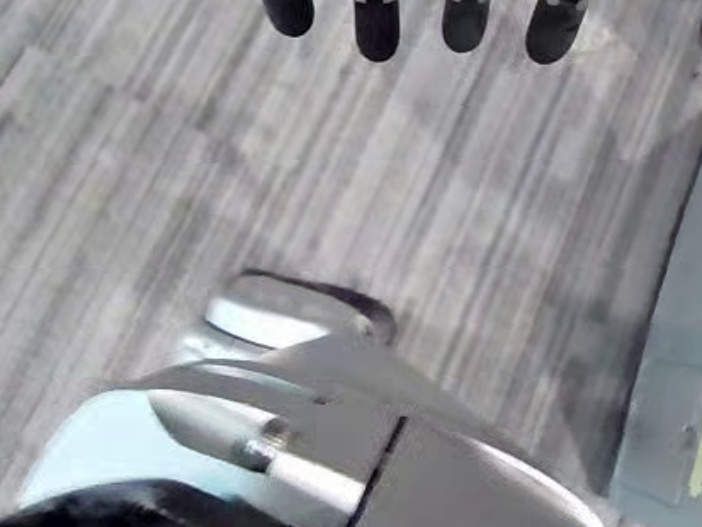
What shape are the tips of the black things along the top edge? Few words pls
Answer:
Rounded, blunt ends
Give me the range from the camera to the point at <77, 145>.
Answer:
22.6 inches.
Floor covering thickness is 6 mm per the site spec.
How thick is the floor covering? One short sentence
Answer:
The floor covering is 6 mm thick.
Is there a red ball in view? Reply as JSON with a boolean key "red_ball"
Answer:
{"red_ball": false}
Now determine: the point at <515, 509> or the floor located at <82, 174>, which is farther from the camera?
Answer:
The floor located at <82, 174>.
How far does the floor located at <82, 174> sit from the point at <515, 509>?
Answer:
22.6 inches.
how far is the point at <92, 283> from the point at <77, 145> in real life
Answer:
6.0 inches.
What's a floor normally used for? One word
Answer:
Walking
